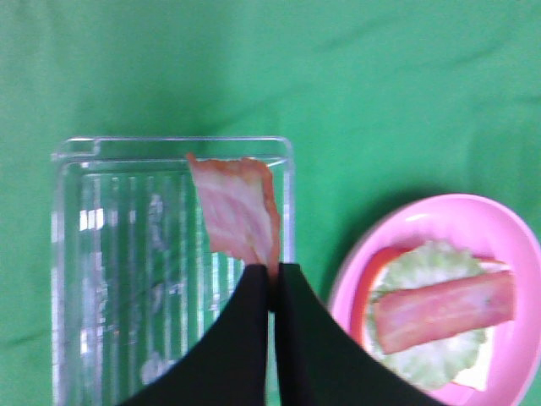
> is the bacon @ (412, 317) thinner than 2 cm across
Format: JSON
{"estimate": false}
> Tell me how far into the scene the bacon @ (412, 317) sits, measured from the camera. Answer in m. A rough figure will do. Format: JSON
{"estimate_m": 0.31}
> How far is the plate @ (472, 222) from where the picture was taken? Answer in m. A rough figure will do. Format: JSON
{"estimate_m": 0.35}
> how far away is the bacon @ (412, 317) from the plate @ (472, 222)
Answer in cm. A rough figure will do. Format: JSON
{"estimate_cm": 10}
